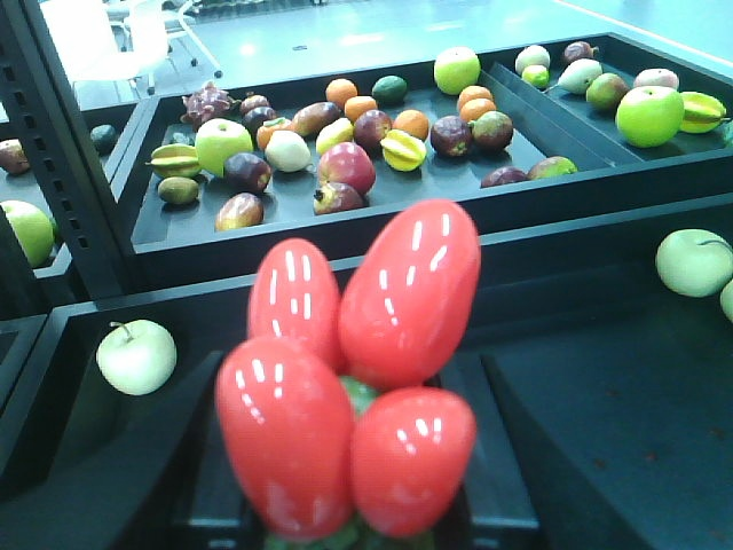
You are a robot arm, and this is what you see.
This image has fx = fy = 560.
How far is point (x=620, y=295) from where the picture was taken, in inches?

Looks like 28.9 in.

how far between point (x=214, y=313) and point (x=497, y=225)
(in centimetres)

roughly 43.6 cm

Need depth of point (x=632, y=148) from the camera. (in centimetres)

Roughly 106.7 cm from the viewpoint.

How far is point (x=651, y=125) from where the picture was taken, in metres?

Estimated at 1.015 m.

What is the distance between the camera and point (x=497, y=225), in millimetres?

It's 860 mm away.

